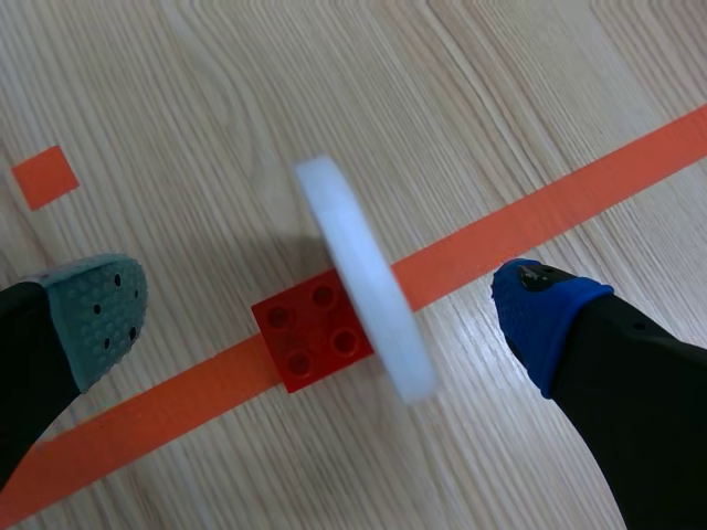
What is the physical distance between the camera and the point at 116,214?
0.17 metres

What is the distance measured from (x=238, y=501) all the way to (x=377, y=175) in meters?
0.13

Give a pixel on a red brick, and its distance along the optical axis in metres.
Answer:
(310, 335), 0.144 metres

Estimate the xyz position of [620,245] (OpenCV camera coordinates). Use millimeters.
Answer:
(108, -7, 178)

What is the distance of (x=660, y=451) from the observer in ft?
0.22

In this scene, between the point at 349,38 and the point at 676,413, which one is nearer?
the point at 676,413

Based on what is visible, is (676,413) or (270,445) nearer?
(676,413)

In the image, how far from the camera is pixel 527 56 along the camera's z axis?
0.626ft

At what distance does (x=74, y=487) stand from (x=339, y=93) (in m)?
0.18

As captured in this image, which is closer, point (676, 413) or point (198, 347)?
point (676, 413)

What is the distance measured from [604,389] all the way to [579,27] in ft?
0.60

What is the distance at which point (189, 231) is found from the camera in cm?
16.8

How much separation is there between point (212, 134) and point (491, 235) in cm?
12.1

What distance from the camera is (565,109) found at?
0.19 metres

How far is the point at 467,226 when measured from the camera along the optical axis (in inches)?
6.91

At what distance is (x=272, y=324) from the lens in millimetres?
143

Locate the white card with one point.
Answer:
(365, 279)

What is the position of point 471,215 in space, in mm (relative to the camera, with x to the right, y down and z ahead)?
(45, -19, 176)

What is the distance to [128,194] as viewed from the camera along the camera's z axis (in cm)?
16.9
